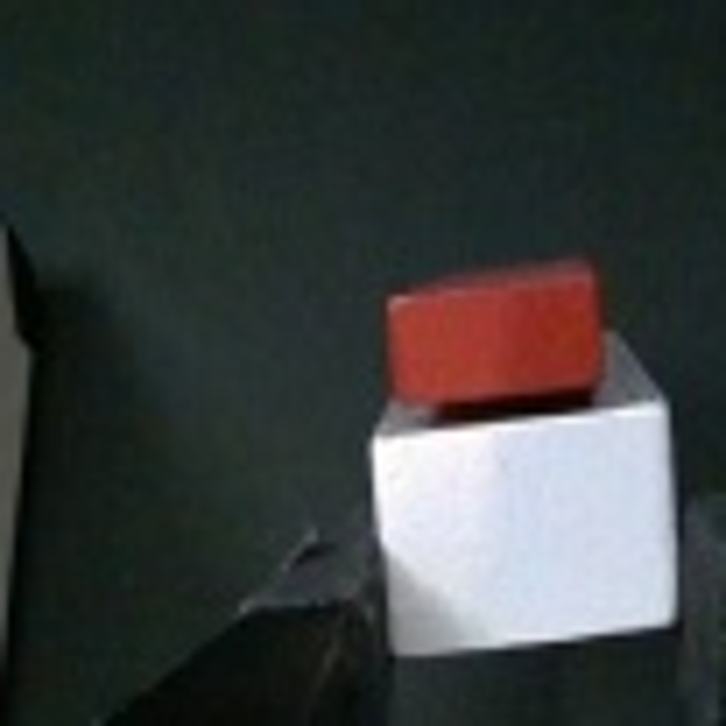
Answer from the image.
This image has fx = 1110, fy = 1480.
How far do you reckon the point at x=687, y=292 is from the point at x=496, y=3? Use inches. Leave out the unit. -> 2.7
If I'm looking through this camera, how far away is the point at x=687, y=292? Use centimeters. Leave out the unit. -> 21.8
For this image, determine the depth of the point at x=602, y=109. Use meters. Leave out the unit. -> 0.235
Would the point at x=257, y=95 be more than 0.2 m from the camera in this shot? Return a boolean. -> true
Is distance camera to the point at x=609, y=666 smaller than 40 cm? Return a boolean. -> true
